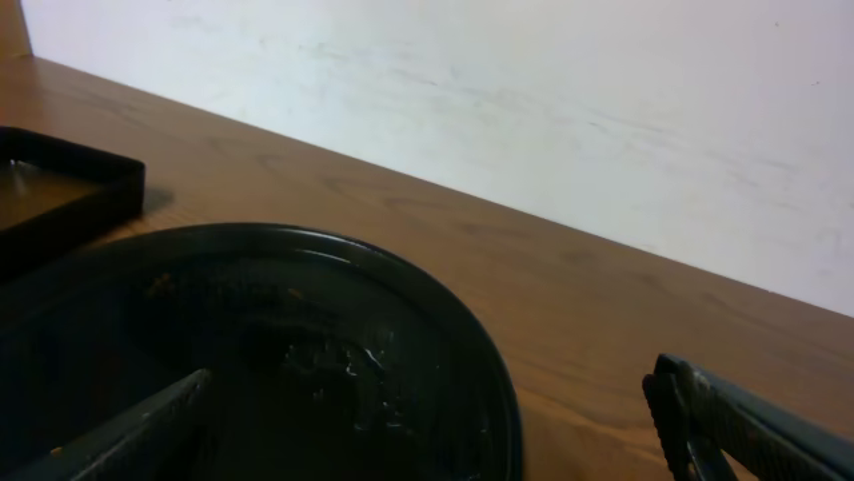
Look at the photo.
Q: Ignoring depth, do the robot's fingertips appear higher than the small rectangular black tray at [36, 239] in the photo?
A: no
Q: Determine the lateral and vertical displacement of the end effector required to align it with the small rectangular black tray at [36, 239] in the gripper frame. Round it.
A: left 30 cm, down 7 cm
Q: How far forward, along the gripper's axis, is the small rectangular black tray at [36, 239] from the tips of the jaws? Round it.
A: roughly 23 cm
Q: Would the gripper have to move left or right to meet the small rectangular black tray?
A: left
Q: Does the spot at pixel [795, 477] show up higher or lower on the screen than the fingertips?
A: lower
